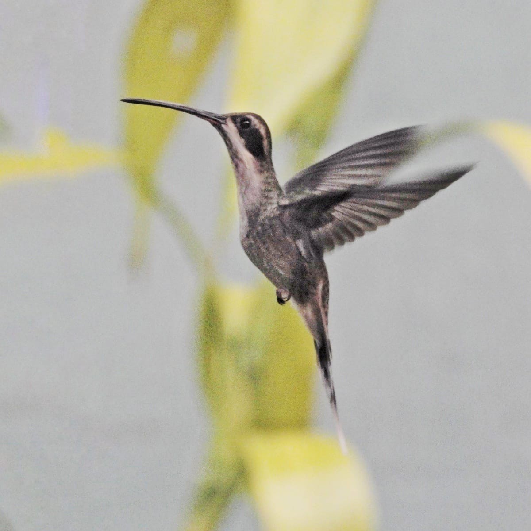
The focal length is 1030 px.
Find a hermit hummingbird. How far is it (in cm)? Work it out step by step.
Position in the image: (315, 209)
Edge pixels: (254, 114), (344, 448)
Apparent size = √((344 - 254)² + (448 - 114)²) = 346 px
Actual size ≈ 12.0 cm
Depth = focal length × actual size / apparent size = 1030 × 12.0 / 346 = 35.7 cm
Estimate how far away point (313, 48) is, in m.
0.438
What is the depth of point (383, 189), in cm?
35.3
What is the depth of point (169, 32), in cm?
41.7
